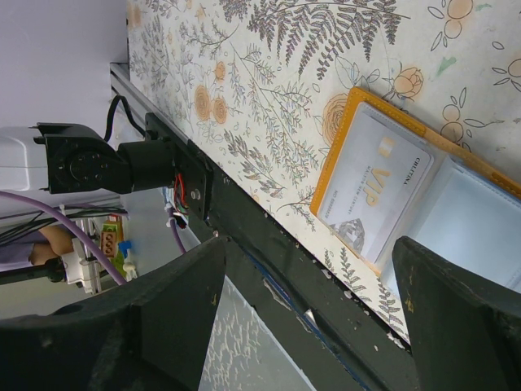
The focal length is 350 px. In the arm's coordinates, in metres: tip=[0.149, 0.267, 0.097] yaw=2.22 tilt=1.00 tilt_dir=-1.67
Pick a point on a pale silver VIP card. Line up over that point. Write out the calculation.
Pale silver VIP card: at (385, 162)
Where the gripper would land: (415, 207)
Error right in the picture ~ -0.022 m
Error up in the picture ~ 0.023 m
Picture right, in the arm's axes = (cos(yaw), sin(yaw)) = (cos(2.22), sin(2.22)) = (-0.605, 0.797)
Picture up, in the arm's axes = (-sin(yaw), cos(yaw)) = (-0.797, -0.605)
Move = error right * picture right + error up * picture up = -0.022 * (-0.605, 0.797) + 0.023 * (-0.797, -0.605) = (-0.005, -0.031) m
New position = tip + move = (0.149, 0.267) + (-0.005, -0.031) = (0.144, 0.236) m
Distance to move = sqrt((-0.005)**2 + (-0.031)**2) = 0.031 m
Lined up already (within 0.02 m)? 0.031 >= 0.02, so no
